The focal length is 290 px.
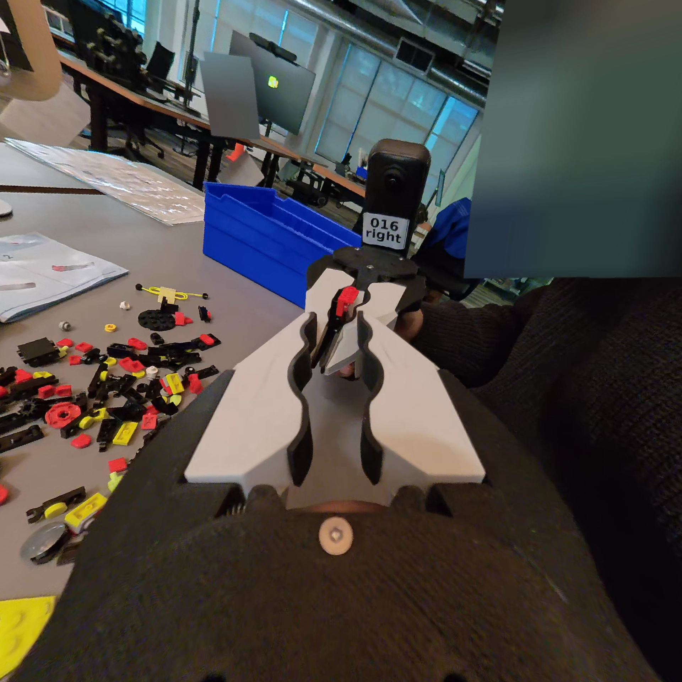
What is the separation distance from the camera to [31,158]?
1.509 ft

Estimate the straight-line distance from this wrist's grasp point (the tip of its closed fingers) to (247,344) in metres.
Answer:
0.198

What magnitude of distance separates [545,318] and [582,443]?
11.8 cm

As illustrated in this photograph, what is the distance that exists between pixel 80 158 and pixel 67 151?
0.029m

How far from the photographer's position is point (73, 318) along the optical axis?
0.817 feet

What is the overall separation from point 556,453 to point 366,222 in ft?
0.752

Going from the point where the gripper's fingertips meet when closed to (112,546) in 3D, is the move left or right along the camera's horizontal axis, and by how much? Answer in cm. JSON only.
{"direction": "left", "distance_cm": 4.2}

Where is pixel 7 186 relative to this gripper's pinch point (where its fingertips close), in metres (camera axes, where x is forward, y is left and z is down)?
(0.215, 0.428, -0.184)

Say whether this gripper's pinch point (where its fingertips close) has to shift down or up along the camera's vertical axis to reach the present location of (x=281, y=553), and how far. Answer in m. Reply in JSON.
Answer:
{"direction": "down", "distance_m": 0.050}

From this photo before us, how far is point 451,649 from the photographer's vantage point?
0.039 meters

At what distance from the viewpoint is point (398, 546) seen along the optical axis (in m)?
0.049

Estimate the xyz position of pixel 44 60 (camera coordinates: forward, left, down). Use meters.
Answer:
(0.291, 0.301, -0.286)

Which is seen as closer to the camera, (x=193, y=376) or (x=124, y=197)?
(x=193, y=376)

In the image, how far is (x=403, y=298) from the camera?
0.651 ft

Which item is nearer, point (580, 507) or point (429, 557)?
point (429, 557)

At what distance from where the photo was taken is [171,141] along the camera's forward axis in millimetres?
4424

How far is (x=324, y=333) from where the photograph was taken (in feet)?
0.511

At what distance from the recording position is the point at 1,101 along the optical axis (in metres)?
2.581

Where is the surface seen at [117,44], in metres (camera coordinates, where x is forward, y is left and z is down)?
(1.654, 1.295, -1.711)

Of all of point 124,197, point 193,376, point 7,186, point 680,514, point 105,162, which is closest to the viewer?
point 680,514

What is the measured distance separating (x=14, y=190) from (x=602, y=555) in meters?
0.676

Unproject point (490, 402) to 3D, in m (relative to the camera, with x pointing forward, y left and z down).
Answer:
(0.277, -0.145, 0.060)

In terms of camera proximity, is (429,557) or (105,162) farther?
(105,162)

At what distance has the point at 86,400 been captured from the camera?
0.632 ft

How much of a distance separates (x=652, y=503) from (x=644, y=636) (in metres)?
0.059

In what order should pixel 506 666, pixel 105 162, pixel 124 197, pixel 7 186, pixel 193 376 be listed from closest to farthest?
pixel 506 666
pixel 193 376
pixel 7 186
pixel 124 197
pixel 105 162

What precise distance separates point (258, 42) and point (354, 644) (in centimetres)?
699.0
